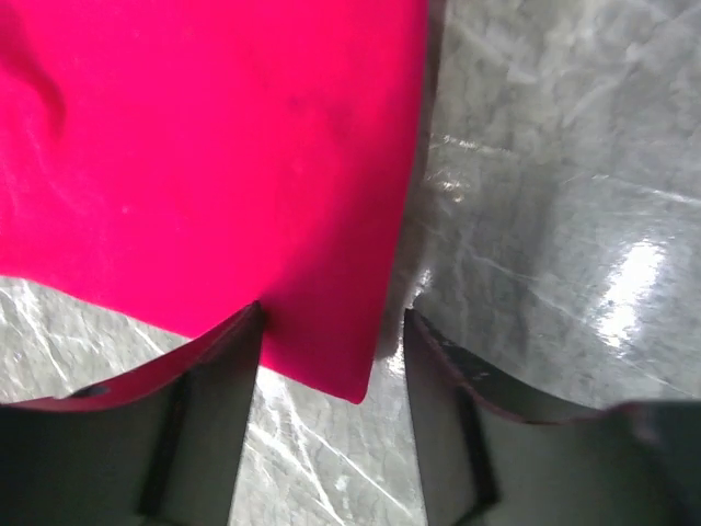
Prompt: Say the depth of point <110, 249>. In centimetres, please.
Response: 19

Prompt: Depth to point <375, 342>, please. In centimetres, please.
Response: 16

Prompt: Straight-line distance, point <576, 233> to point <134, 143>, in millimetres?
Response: 164

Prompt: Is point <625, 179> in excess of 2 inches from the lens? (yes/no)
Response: yes

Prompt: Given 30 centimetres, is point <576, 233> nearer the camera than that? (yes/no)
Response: yes

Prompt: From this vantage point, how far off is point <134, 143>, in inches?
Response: 7

